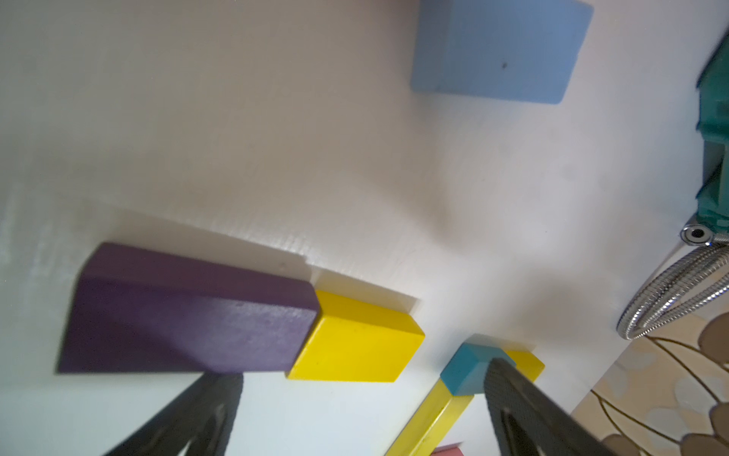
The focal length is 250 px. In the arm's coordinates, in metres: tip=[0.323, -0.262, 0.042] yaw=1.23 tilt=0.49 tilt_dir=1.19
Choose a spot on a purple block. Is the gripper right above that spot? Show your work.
Purple block: at (189, 319)
Spot straight below the gripper: (352, 349)
Offset right in the picture ≈ -0.047 m
Offset up in the picture ≈ 0.036 m
Picture right, in the arm's axes = (cos(yaw), sin(yaw)) = (cos(1.23), sin(1.23)) = (0.334, 0.942)
Picture up, in the arm's axes = (-sin(yaw), cos(yaw)) = (-0.942, 0.334)
Move = offset right * picture right + offset up * picture up = -0.047 * (0.334, 0.942) + 0.036 * (-0.942, 0.334) = (-0.050, -0.032) m
Goal = tip + move = (0.323, -0.262) + (-0.050, -0.032) = (0.273, -0.294) m
Distance to move = sqrt((-0.050)^2 + (-0.032)^2) = 0.059 m
Lined up (within 0.02 m)? 0.059 >= 0.02, so no
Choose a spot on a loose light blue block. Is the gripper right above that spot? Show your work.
Loose light blue block: at (496, 50)
Spot straight below the gripper: (352, 349)
Offset right in the picture ≈ 0.048 m
Offset up in the picture ≈ 0.097 m
Picture right, in the arm's axes = (cos(yaw), sin(yaw)) = (cos(1.23), sin(1.23)) = (0.334, 0.942)
Picture up, in the arm's axes = (-sin(yaw), cos(yaw)) = (-0.942, 0.334)
Move = offset right * picture right + offset up * picture up = 0.048 * (0.334, 0.942) + 0.097 * (-0.942, 0.334) = (-0.075, 0.078) m
Goal = tip + move = (0.323, -0.262) + (-0.075, 0.078) = (0.248, -0.184) m
Distance to move = sqrt((-0.075)^2 + 0.078^2) = 0.108 m
Lined up (within 0.02 m)? 0.108 >= 0.02, so no
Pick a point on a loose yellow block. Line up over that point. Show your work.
Loose yellow block: at (354, 344)
Spot straight below the gripper: (352, 349)
Offset right in the picture ≈ 0.001 m
Offset up in the picture ≈ 0.003 m
Picture right, in the arm's axes = (cos(yaw), sin(yaw)) = (cos(1.23), sin(1.23)) = (0.334, 0.942)
Picture up, in the arm's axes = (-sin(yaw), cos(yaw)) = (-0.942, 0.334)
Move = offset right * picture right + offset up * picture up = 0.001 * (0.334, 0.942) + 0.003 * (-0.942, 0.334) = (-0.002, 0.002) m
Goal = tip + move = (0.323, -0.262) + (-0.002, 0.002) = (0.321, -0.260) m
Distance to move = sqrt((-0.002)^2 + 0.002^2) = 0.003 m
Lined up before the move (within 0.02 m)? 0.003 < 0.02, so yes
